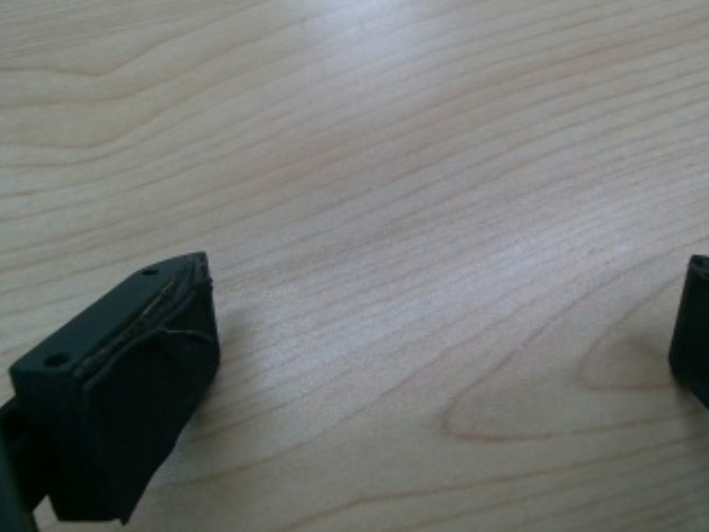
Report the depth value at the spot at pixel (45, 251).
The camera is 11.3 centimeters from the spot at pixel (45, 251).
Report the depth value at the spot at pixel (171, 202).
The camera is 11.6 centimeters from the spot at pixel (171, 202).
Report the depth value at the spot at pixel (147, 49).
The camera is 13.9 centimeters from the spot at pixel (147, 49).
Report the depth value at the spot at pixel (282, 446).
The camera is 9.2 centimeters from the spot at pixel (282, 446).
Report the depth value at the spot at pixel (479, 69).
The camera is 12.7 centimeters from the spot at pixel (479, 69).
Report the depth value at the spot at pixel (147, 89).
The camera is 13.2 centimeters from the spot at pixel (147, 89).
